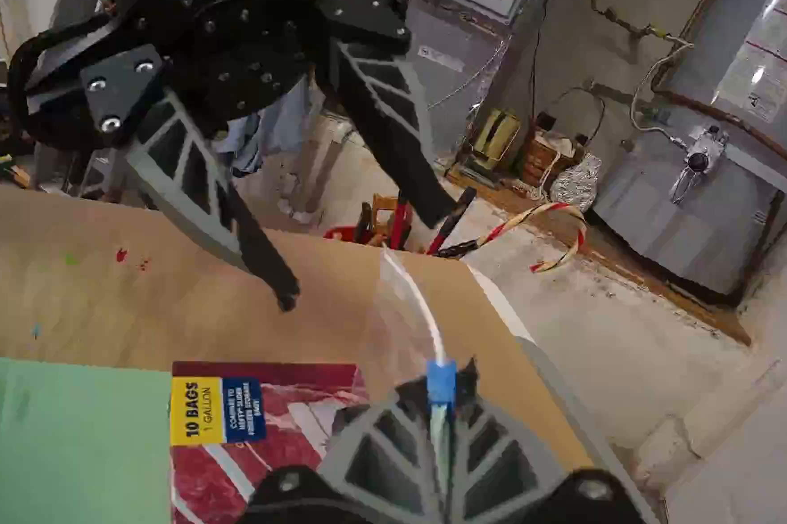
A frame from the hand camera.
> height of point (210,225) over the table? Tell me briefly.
Its height is 12.0 centimeters.
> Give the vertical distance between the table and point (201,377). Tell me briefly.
Its height is 0.0 centimeters.
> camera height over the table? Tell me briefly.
The camera is at 19.7 centimeters.
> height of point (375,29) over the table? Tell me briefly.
Its height is 18.5 centimeters.
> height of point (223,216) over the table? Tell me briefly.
Its height is 12.0 centimeters.
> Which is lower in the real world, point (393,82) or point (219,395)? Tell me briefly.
It's point (219,395).
